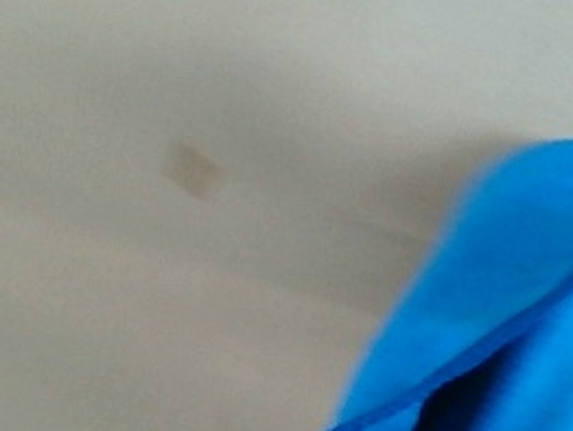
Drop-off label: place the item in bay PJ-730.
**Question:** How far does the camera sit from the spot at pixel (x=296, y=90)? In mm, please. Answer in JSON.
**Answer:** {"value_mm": 498}

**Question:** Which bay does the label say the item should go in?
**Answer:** Bay PJ-730

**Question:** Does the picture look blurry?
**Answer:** Yes, it's quite blurry.

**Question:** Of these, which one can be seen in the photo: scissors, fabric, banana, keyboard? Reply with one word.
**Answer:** Fabric

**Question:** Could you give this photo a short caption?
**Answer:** Bright blue material against a pale surface

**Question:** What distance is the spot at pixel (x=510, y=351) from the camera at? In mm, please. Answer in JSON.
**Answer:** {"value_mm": 199}

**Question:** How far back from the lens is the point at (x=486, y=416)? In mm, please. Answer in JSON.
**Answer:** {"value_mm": 183}

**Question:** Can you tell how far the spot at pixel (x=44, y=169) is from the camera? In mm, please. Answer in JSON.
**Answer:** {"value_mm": 544}

